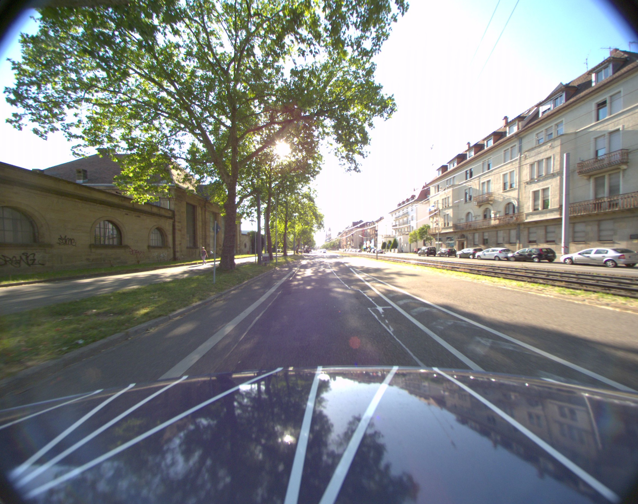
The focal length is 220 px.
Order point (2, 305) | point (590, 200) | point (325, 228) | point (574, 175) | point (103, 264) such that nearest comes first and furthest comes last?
1. point (2, 305)
2. point (103, 264)
3. point (590, 200)
4. point (574, 175)
5. point (325, 228)

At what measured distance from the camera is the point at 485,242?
34152mm

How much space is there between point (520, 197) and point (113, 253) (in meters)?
42.3

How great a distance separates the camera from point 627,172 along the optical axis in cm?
1844

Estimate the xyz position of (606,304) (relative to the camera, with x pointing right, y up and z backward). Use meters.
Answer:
(7.12, -1.25, -5.57)

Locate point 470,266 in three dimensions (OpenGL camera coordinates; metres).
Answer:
(12.33, -0.95, -18.40)

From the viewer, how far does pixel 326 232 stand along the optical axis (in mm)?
72449

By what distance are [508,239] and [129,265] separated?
1659 inches

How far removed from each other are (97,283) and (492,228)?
4201 centimetres

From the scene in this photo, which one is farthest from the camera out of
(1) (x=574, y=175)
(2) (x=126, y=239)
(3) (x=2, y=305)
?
(1) (x=574, y=175)

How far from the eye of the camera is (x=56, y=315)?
5.49 m

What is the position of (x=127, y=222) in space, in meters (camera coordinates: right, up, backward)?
(-15.24, 2.56, -17.74)

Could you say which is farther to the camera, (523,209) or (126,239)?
(523,209)

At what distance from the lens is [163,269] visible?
658 inches

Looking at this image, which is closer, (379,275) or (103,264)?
(379,275)

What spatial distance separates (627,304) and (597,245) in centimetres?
2310

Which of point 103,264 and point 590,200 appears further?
point 590,200

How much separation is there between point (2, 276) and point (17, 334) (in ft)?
36.5

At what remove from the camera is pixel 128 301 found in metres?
7.02

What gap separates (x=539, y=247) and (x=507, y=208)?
10484mm

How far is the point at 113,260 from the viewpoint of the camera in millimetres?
16498

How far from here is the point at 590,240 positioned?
20963 millimetres

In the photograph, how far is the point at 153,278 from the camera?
1249 centimetres
